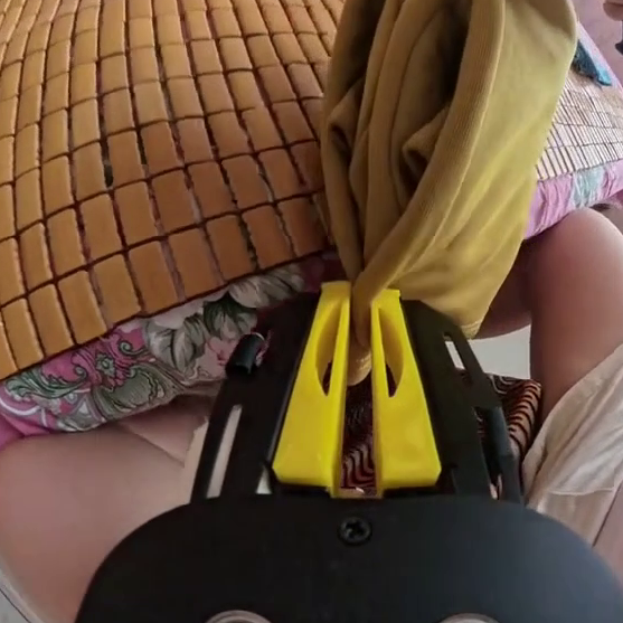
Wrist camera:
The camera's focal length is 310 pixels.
The scene depth at the surface at (182, 171) is 0.186 metres.
The scene depth at the surface at (233, 329) is 0.201 metres.
The scene depth at the surface at (143, 282) is 0.175 metres.
The scene depth at the surface at (597, 98) is 0.421 metres.
The scene depth at the surface at (595, 107) is 0.404 metres.
The scene depth at the surface at (415, 538) is 0.045 metres.
